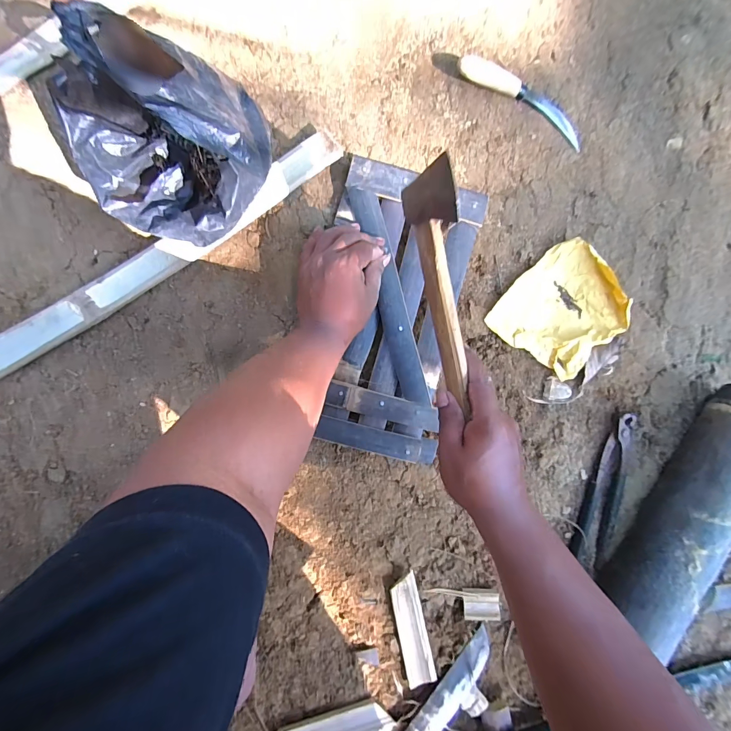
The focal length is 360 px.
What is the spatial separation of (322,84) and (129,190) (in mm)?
281

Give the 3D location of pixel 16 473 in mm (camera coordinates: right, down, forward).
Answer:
(-397, 123, 409)

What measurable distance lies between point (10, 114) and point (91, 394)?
326 millimetres

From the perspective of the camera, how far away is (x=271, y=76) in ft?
1.509

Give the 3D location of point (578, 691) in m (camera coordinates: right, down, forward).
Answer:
(0.150, 0.230, 0.254)

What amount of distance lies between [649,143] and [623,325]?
10.95 inches

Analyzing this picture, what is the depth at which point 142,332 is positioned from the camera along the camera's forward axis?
1.409 ft

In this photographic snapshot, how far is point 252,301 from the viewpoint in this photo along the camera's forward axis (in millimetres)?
450

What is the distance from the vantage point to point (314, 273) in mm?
385

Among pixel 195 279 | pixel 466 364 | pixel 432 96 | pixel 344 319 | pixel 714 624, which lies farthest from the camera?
pixel 714 624

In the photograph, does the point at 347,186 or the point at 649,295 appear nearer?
the point at 347,186

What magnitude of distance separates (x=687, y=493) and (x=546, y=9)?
2.256 feet

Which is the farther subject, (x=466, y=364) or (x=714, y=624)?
(x=714, y=624)

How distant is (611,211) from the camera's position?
1.700ft

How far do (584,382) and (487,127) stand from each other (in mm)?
376

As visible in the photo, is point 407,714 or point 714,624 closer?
point 407,714

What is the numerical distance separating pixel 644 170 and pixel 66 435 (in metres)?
0.851

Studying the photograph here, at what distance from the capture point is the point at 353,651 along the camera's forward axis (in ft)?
1.518

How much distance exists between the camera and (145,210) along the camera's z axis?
0.360 metres

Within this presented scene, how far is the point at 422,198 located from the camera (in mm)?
288

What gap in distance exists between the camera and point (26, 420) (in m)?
0.412

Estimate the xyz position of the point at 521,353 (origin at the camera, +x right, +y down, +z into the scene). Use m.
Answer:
(0.217, -0.017, 0.499)

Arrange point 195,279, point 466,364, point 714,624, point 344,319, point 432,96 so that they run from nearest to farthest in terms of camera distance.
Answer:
point 466,364 → point 344,319 → point 195,279 → point 432,96 → point 714,624
